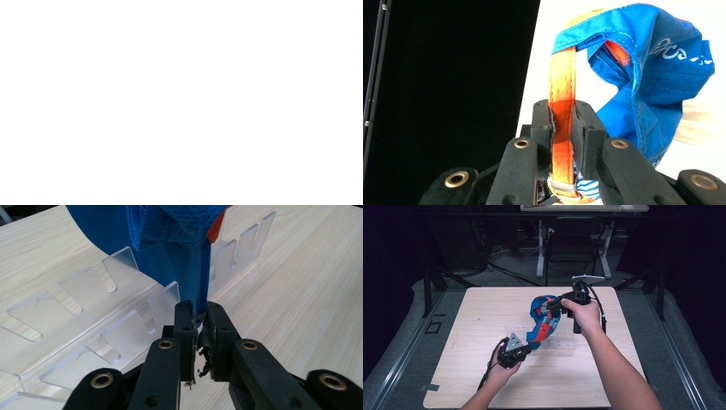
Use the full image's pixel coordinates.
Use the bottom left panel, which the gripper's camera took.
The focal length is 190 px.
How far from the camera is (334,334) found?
18.5 centimetres

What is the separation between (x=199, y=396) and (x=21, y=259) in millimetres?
314

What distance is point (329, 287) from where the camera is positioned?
8.79 inches

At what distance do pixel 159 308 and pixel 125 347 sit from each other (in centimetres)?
4.0

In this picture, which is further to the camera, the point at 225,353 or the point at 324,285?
the point at 324,285

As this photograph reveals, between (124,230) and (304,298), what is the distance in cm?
20.9

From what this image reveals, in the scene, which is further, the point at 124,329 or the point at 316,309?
the point at 316,309

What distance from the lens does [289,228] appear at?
0.988 feet

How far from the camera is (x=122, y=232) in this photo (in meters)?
0.170

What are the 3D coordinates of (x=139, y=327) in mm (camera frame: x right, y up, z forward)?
(-32, -16, 141)

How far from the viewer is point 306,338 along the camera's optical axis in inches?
7.23

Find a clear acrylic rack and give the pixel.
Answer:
[86,329]

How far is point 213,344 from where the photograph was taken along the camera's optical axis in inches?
3.24

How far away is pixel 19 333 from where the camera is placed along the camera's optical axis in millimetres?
196

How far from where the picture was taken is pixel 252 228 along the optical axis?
18.8 cm

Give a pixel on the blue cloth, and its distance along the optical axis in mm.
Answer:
[194,276], 97 mm

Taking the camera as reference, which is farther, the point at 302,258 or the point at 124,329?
the point at 302,258

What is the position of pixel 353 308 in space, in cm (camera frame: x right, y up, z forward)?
(19.2, -0.2, 20.3)

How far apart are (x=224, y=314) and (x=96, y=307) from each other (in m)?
0.138
